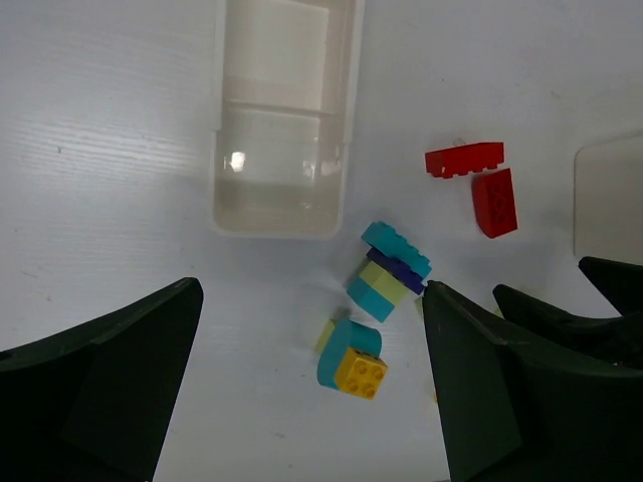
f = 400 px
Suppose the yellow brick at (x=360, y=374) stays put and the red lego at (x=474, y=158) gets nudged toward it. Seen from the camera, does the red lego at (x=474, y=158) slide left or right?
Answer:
left
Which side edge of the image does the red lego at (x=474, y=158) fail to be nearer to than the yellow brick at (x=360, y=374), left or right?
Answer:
left
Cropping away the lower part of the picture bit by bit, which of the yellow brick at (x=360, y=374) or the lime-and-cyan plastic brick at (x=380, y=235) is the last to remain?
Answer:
the lime-and-cyan plastic brick
